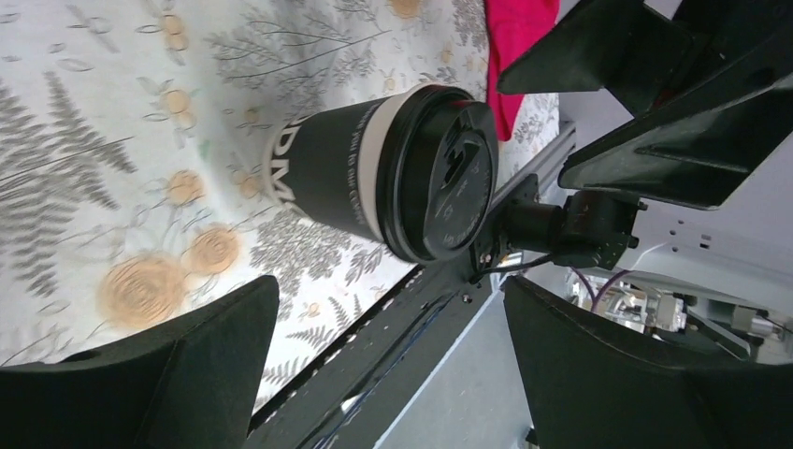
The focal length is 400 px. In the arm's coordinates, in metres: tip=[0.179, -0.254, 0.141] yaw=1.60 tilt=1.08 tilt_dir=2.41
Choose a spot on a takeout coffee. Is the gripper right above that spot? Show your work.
Takeout coffee: pixel (378, 166)
Going straight down, the gripper lands at: (213, 235)
Error right in the image: about 0.021 m
Error up in the image: about 0.040 m
Image right, in the arm's axes = (cos(yaw), sin(yaw)) = (cos(1.60), sin(1.60)) = (-0.029, 1.000)
Image up, in the arm's axes = (-sin(yaw), cos(yaw)) = (-1.000, -0.029)
Move = error right * image right + error up * image up = 0.021 * (-0.029, 1.000) + 0.040 * (-1.000, -0.029) = (-0.041, 0.020) m
New position = tip + move = (0.179, -0.254) + (-0.041, 0.020) = (0.138, -0.234) m
Length of the move = sqrt((-0.041)^2 + 0.020^2) = 0.046 m
Lined up (within 0.02 m)? 0.046 >= 0.02, so no
